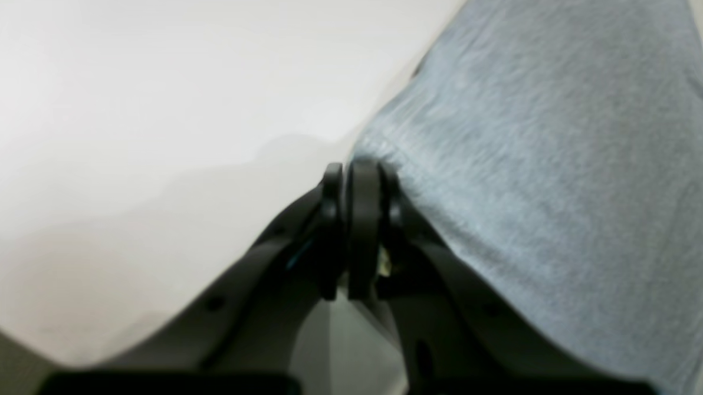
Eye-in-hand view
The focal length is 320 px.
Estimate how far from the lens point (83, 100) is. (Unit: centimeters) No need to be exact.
12 cm
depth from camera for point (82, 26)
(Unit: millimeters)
122 mm
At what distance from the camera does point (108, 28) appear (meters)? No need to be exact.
0.12 m
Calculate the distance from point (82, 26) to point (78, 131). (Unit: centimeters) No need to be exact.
4 cm
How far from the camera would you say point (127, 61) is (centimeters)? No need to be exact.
13 cm
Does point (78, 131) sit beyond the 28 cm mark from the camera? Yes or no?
no
